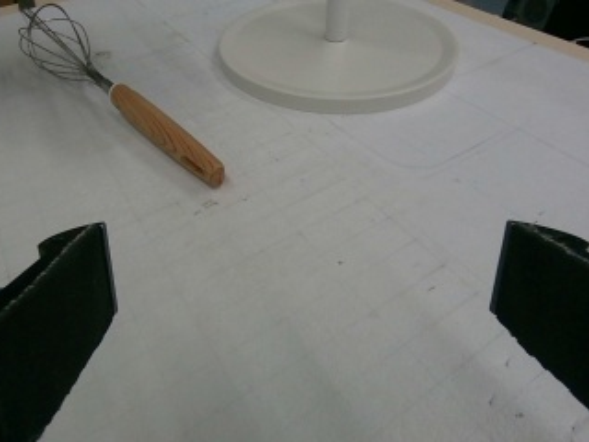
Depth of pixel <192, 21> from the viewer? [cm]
41.6 centimetres
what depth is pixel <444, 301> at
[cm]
19.2 centimetres
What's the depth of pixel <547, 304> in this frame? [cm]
7.7 centimetres
